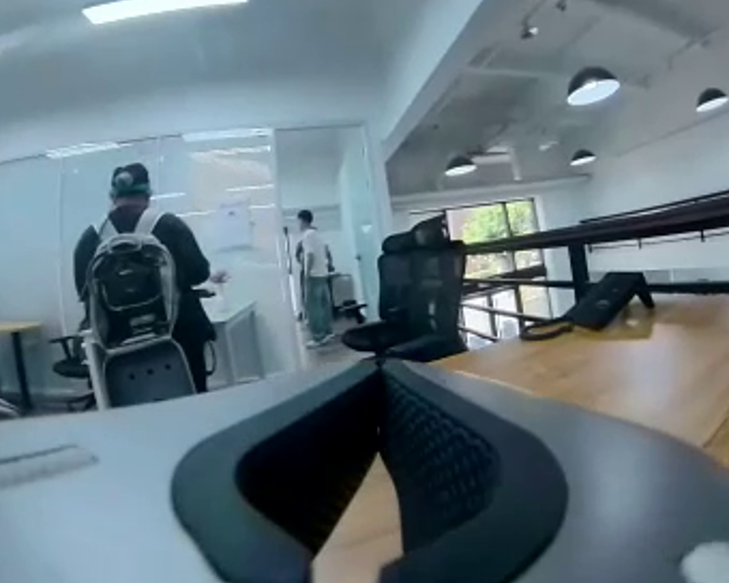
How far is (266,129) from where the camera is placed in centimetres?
276.6

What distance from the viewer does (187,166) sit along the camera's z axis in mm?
2664

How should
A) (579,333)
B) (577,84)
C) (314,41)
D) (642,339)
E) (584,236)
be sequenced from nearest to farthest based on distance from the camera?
1. (642,339)
2. (579,333)
3. (584,236)
4. (577,84)
5. (314,41)

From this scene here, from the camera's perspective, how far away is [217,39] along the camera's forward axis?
2454 millimetres

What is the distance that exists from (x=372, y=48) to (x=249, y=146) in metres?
1.721

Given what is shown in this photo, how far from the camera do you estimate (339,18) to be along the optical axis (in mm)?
2513

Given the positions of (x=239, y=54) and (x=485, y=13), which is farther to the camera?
(x=239, y=54)

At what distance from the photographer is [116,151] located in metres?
2.519

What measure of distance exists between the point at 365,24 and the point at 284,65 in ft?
3.230

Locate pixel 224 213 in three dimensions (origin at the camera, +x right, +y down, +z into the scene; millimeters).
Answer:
(-1279, -662, 2752)

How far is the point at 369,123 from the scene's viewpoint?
292.0 centimetres

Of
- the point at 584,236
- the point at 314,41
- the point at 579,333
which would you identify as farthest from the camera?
the point at 314,41

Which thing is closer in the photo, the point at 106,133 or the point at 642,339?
the point at 642,339

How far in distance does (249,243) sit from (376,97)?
1.935 m

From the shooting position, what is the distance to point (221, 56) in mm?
2599

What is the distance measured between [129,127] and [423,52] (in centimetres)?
283.4

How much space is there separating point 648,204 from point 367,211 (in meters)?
5.669

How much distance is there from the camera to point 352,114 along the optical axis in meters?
2.884

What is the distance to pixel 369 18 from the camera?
256.8cm

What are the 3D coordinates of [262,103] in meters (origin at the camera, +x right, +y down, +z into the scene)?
(-1.030, -1.778, 2.727)

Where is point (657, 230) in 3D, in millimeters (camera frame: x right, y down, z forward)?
(904, -137, 779)

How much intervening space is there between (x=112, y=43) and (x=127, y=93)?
58.0cm

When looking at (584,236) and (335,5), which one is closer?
(584,236)
